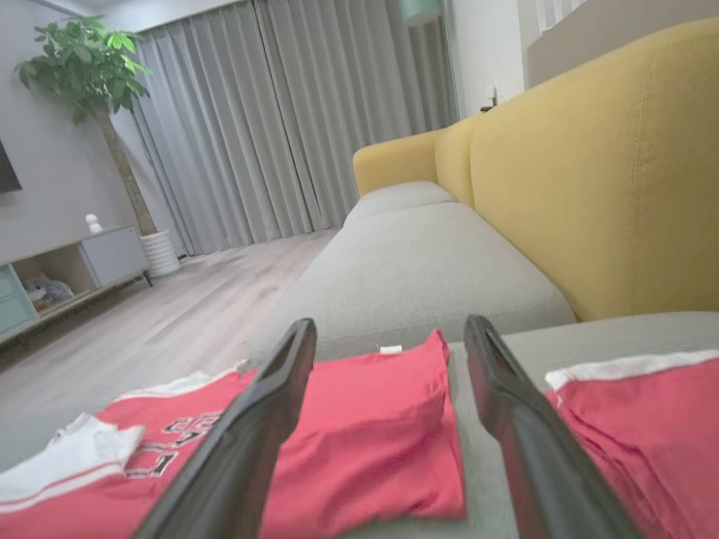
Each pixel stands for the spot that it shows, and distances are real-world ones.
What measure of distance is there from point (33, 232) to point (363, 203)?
7.083 ft

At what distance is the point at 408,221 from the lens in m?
1.216

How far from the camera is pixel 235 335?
1.597 m

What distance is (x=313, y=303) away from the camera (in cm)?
69.2

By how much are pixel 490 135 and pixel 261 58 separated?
9.730ft

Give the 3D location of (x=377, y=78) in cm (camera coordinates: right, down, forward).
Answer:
(16.0, -166.3, 335.5)

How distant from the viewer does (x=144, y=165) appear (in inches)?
146.84

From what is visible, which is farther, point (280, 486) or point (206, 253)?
point (206, 253)

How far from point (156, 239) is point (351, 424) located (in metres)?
3.382

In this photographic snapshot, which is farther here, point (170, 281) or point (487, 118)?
point (170, 281)

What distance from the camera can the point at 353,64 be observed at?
3.350 m

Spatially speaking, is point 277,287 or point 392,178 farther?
point 392,178

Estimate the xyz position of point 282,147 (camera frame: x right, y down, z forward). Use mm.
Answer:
(-710, -1132, 3613)

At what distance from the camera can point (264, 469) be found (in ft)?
0.229

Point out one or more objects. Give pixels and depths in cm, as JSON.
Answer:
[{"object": "jersey", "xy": [363, 426], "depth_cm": 24.3}]

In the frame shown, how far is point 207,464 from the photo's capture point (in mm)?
64

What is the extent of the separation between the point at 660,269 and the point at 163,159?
13.639 feet

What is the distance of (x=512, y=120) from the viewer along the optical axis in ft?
3.070
